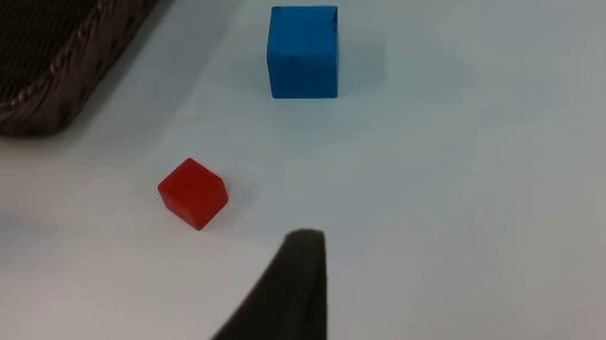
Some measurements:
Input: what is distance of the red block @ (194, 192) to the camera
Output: 0.426 m
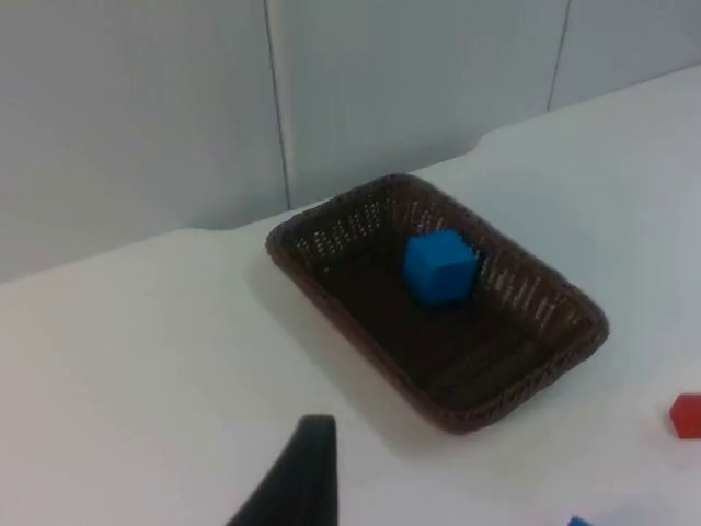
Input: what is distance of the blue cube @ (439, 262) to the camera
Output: 0.622 m
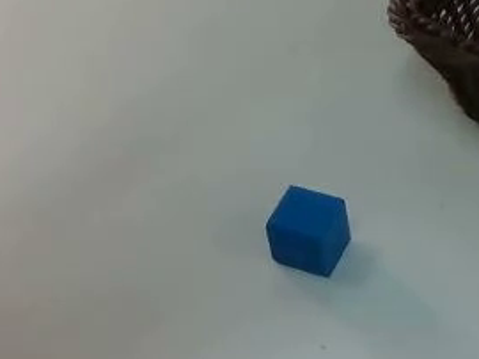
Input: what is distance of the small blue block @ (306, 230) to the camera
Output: 0.497 m
